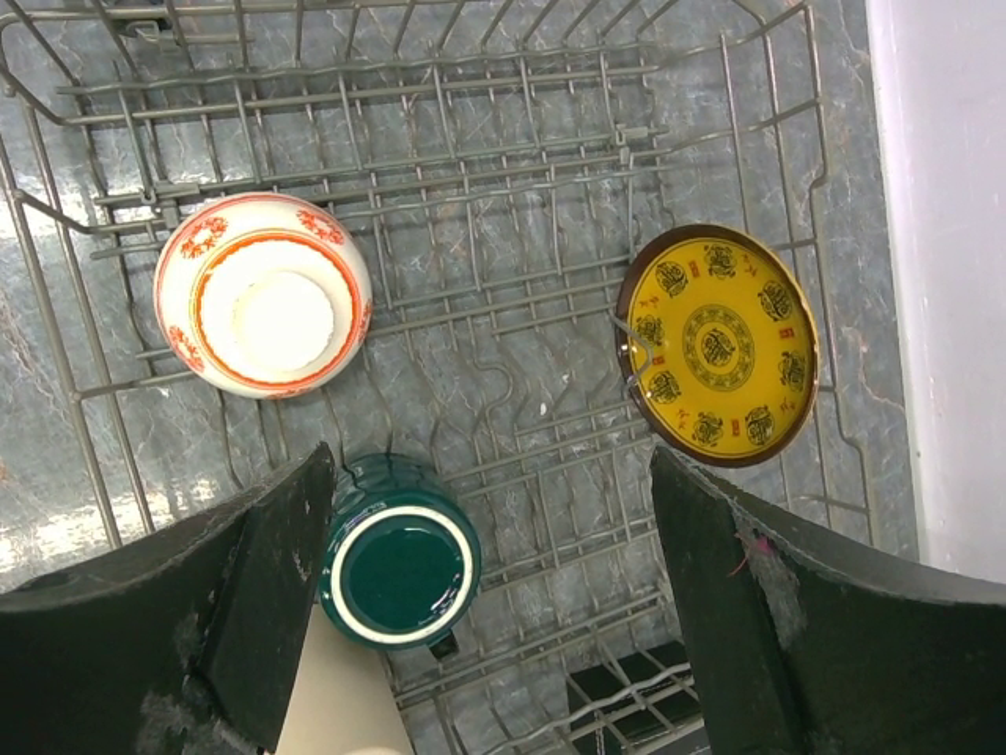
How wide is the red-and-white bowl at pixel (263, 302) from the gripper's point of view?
To fit around the red-and-white bowl at pixel (263, 302), the fingers should spread 10.6cm.
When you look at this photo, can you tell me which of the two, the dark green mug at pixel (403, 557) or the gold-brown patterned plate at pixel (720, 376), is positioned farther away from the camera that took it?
Between the dark green mug at pixel (403, 557) and the gold-brown patterned plate at pixel (720, 376), the one lying at greater depth is the gold-brown patterned plate.
